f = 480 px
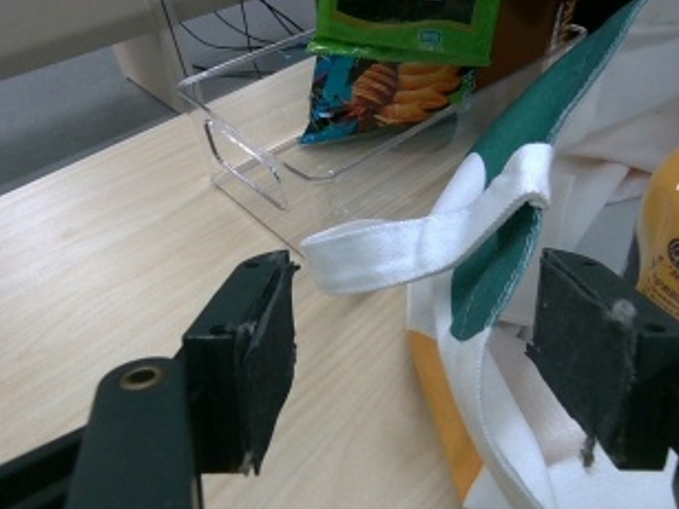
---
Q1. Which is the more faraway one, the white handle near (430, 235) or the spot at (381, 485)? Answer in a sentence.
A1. I think the spot at (381, 485).

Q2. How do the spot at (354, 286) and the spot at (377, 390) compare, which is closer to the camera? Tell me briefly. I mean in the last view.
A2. Going with the spot at (354, 286).

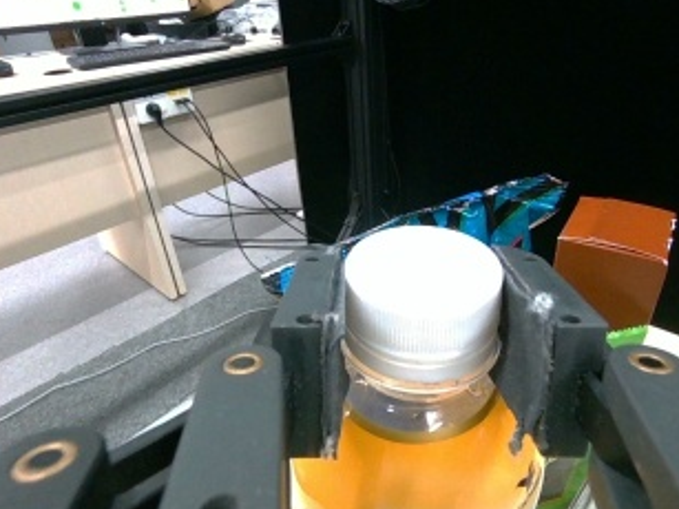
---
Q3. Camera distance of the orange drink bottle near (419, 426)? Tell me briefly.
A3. Maybe 3.1 in.

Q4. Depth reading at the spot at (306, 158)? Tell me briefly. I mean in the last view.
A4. 53.5 in or so.

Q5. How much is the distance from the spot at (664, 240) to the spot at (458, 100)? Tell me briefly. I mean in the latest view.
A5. approx 39.8 in

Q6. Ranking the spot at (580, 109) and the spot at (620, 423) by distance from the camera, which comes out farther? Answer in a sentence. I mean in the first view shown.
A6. The spot at (580, 109) is more distant.

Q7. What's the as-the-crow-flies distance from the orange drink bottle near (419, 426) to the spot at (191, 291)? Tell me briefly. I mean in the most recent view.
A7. Best guess: 67.9 in.

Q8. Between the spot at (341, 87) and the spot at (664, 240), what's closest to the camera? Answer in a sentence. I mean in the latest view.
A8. That's the spot at (664, 240).

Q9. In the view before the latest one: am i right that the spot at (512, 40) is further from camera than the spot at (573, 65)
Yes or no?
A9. yes

